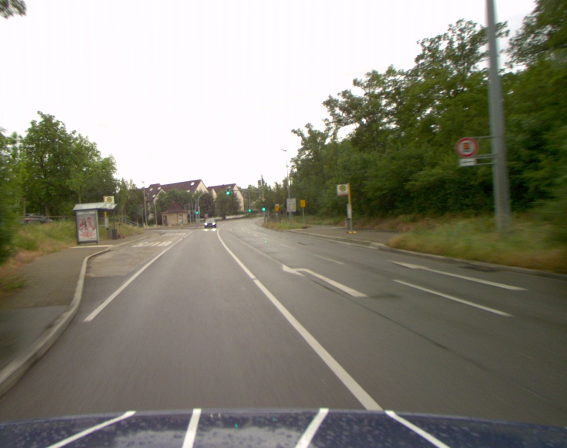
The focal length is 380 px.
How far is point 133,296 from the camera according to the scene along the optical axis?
7860 millimetres

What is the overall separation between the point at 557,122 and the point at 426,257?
12020 millimetres

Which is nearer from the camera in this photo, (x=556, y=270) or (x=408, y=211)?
(x=556, y=270)

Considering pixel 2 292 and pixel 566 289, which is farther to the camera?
pixel 566 289

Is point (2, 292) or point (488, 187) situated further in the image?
point (488, 187)

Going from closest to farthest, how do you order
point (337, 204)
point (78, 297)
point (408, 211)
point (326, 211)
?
point (78, 297), point (408, 211), point (337, 204), point (326, 211)

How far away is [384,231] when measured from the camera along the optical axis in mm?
26936

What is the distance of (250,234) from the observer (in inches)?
1260

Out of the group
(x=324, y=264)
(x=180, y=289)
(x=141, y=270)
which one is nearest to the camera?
(x=180, y=289)

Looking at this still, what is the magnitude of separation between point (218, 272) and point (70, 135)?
29841 mm

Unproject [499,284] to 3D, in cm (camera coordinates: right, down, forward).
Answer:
(509, 149, 1082)

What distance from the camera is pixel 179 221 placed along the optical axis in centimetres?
7247

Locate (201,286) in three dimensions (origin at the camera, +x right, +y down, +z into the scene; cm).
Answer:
(-209, 154, 897)

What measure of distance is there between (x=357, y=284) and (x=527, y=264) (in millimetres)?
3940

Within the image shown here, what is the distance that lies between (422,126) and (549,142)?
37.0 feet

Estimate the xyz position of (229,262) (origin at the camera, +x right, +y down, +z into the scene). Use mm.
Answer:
(-2106, 1427, 13639)

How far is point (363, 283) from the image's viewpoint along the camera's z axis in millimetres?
9556

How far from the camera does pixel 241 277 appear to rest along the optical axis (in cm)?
1030

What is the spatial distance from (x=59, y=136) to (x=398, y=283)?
32.6m

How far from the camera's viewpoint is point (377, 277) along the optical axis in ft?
34.0

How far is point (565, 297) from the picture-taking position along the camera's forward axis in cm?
940

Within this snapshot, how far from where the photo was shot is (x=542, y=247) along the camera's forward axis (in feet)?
37.0

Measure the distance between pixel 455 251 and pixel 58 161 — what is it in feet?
104
